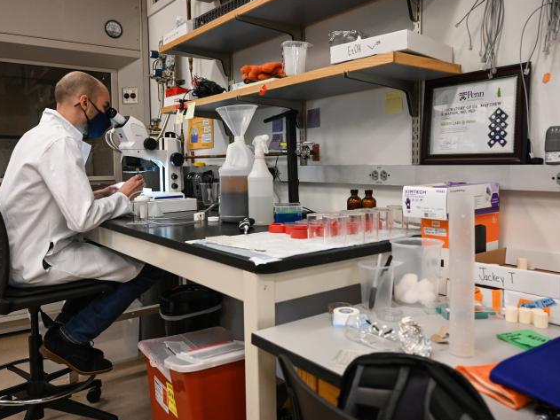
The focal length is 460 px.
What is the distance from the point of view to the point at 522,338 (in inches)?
36.8

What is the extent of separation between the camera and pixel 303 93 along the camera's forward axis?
1974mm

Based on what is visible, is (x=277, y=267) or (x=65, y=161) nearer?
(x=277, y=267)

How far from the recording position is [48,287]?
67.2 inches

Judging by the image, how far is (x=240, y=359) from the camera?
1.40 metres

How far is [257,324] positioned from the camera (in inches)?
41.9

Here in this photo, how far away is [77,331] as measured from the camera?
5.99ft

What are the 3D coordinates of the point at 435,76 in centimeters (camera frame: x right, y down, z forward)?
(54, -46, 158)

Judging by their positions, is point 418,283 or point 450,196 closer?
point 450,196

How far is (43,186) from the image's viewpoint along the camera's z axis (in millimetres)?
1666

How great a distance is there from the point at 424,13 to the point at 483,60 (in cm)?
31

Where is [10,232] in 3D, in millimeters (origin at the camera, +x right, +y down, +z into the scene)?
(-1004, 84, 1687)

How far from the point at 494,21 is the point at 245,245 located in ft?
3.43

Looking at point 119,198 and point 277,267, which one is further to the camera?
point 119,198

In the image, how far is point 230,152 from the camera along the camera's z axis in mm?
1760

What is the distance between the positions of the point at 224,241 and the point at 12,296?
0.89 metres

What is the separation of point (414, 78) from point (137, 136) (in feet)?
4.03

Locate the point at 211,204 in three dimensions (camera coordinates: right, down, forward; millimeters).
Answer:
(-345, -29, 2301)

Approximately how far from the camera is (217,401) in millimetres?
1378

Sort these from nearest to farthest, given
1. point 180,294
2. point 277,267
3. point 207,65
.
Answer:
point 277,267 → point 180,294 → point 207,65

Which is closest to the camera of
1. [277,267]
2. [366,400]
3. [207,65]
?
[366,400]

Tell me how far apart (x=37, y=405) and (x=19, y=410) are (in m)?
0.10

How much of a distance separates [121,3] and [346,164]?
2.42m
